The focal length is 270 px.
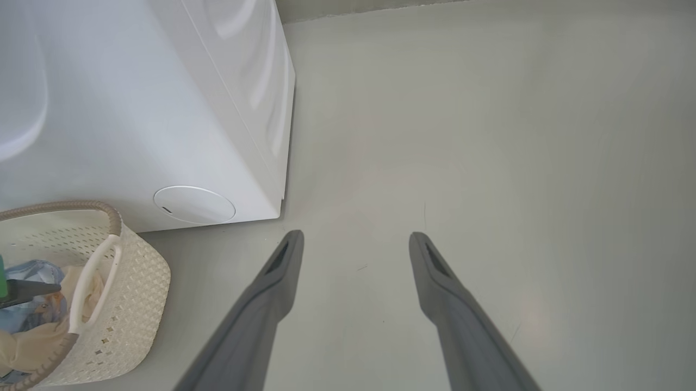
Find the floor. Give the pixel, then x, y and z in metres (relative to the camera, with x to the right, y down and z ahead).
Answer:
(490,136), at (0.259, -0.110, 0.487)

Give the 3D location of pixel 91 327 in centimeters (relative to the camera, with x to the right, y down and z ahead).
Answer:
(-25.3, 12.9, 24.9)

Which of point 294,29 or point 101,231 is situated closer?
point 101,231

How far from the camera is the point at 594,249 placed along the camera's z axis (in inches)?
13.85

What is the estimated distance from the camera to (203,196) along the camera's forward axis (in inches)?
14.04

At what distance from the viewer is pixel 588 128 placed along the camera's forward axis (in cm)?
47.1

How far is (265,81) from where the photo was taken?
0.397 m

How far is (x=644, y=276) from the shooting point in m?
0.324

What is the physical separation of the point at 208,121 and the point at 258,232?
217mm

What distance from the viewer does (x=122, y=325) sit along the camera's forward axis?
0.295 metres

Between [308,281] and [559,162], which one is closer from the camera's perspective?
[308,281]

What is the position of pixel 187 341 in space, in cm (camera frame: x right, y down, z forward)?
(-21.5, 19.5, 35.1)

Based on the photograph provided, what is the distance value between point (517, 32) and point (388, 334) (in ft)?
2.626

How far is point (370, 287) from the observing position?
361 mm

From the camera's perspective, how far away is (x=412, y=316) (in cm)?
33.5

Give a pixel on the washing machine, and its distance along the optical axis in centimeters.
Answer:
(136,108), 23.9 centimeters

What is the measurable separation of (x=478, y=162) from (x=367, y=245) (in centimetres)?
24.2

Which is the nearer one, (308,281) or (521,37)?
(308,281)

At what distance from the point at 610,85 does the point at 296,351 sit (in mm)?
770
